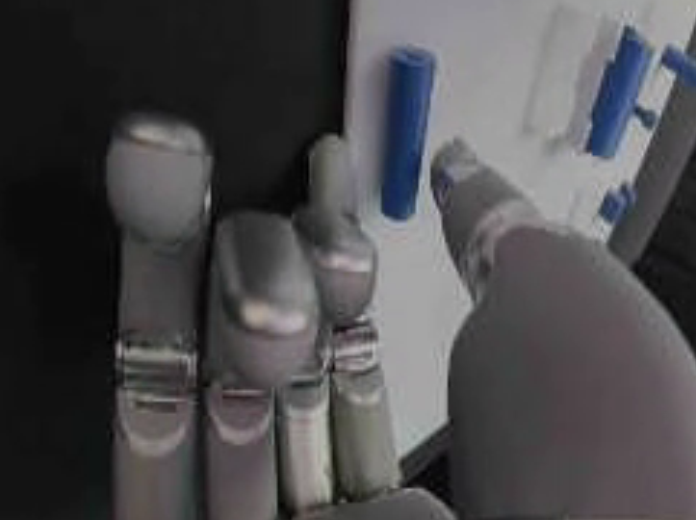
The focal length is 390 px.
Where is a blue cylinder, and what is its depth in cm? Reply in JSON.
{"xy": [622, 85], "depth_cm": 17.8}
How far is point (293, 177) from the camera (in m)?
0.12
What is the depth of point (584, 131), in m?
0.23
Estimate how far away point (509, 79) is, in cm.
16.0
